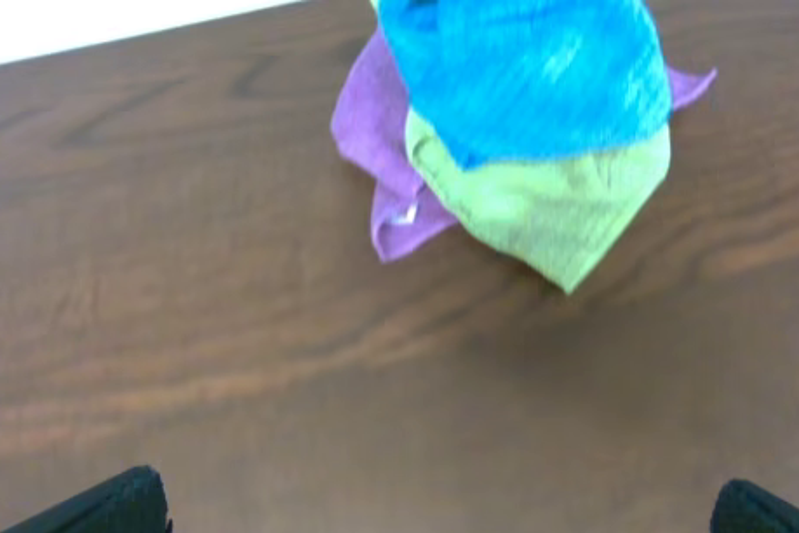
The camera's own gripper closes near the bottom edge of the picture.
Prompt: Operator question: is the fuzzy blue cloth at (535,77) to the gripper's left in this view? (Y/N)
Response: N

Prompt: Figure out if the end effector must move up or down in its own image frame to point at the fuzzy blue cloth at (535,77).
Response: Nudge it up.

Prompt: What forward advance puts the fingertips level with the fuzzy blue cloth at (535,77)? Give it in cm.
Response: Around 26.9 cm forward.

